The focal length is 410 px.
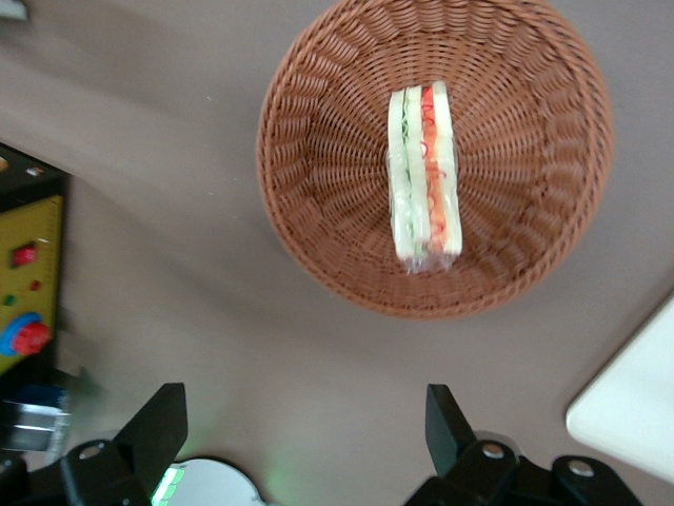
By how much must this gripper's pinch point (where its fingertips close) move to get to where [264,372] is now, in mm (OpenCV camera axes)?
(-88, 100, 383)

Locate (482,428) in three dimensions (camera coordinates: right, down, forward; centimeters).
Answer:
(18.2, 21.6, 51.6)

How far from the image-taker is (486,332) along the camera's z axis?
1.506ft

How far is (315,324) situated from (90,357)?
0.361m

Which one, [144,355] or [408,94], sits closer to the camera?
[408,94]

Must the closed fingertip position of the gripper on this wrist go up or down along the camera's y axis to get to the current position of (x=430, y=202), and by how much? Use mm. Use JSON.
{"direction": "up", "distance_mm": 94}

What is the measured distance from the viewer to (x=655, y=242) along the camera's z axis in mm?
386

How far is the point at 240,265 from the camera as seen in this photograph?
1.590 feet

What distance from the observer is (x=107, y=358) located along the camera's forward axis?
1.948ft

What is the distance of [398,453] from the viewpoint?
0.561 meters

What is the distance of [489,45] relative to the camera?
0.337 metres

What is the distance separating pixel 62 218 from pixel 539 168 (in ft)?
1.757

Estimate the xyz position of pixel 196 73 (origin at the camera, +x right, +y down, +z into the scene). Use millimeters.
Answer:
(-142, -183, 402)

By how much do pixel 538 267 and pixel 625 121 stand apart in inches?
5.68

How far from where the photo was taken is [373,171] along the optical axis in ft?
1.289

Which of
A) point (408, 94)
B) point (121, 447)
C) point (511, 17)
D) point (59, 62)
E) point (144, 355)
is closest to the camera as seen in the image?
point (121, 447)

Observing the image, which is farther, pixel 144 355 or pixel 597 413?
pixel 144 355

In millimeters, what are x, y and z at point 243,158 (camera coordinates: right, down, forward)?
(-101, -105, 429)

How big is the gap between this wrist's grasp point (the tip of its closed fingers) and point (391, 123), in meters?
0.244

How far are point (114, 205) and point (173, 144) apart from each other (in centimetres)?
11.5

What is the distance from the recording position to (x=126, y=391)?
61.5cm

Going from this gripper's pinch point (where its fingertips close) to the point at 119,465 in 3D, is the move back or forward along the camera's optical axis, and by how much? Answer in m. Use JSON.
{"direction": "back", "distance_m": 0.063}

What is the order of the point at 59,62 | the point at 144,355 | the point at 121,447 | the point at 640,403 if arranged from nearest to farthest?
the point at 121,447
the point at 59,62
the point at 640,403
the point at 144,355

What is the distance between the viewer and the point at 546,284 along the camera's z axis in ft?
1.388

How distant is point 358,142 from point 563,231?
197 millimetres

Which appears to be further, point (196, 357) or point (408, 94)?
point (196, 357)

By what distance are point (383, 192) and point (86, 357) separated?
1.675ft
